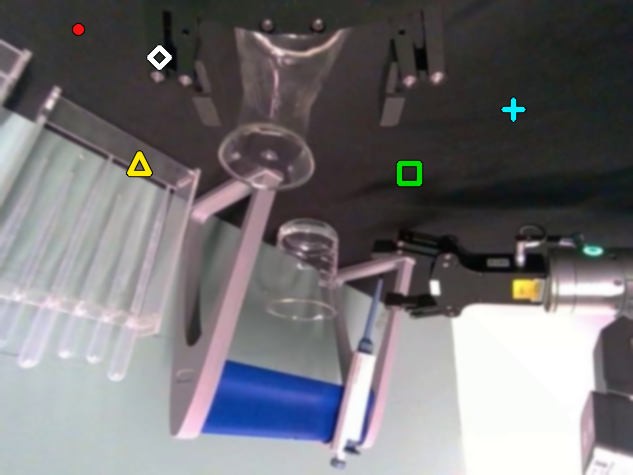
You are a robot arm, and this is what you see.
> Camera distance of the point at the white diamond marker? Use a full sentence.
The scene depth at the point at the white diamond marker is 13.1 cm.
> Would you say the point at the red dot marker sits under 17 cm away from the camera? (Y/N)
N
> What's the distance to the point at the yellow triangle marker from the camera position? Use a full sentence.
From the lens, the point at the yellow triangle marker is about 42.9 cm away.
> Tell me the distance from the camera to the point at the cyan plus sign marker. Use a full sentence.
The z-distance from the camera to the point at the cyan plus sign marker is 33.2 cm.
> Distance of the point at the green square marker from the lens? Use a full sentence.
The image puts the point at the green square marker at a depth of 42.0 cm.
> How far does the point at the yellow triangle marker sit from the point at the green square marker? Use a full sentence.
A straight line from the point at the green square marker to the point at the yellow triangle marker would be 29.6 cm long.
